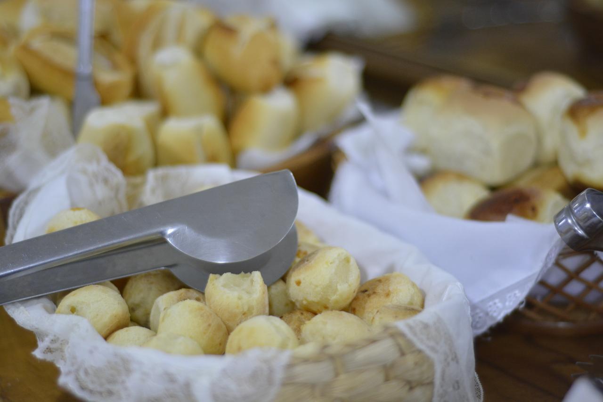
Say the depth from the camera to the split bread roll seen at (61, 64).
28.1 in

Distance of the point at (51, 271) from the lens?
19.5 in

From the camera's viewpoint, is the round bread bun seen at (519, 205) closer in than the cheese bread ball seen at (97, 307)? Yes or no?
No

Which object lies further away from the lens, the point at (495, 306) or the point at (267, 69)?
The point at (267, 69)

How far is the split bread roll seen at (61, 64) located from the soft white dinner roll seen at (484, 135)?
13.8 in

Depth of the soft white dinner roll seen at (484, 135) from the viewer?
26.1 in

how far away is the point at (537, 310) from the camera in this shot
22.9 in

